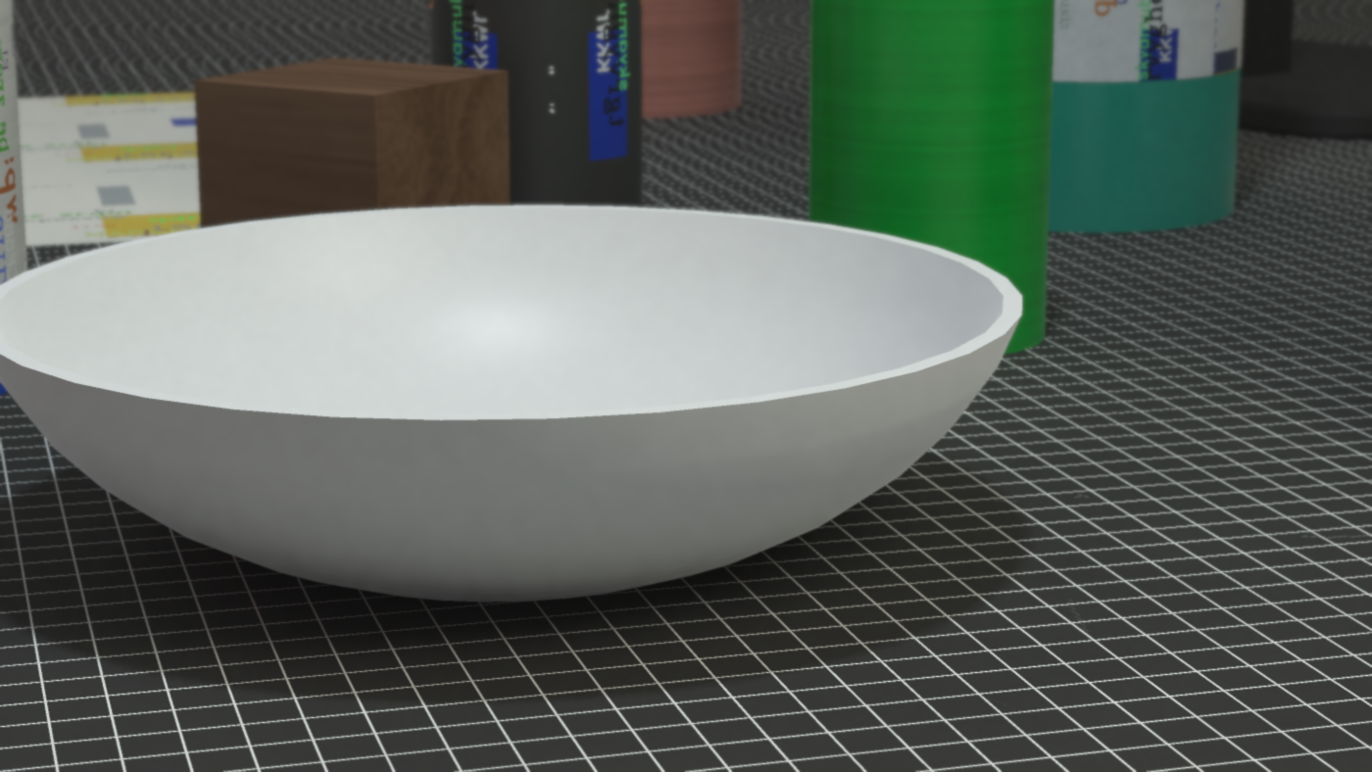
Question: What's the camera depth reading for the bowl at (501, 350)? [millimetres]
Answer: ~511 mm

Question: Work out how far pixel (252, 281) is from the camera's viewpoint. [millimetres]
Answer: ~501 mm

Question: between pixel (718, 338) and pixel (1047, 227) which is further from camera
Answer: pixel (1047, 227)

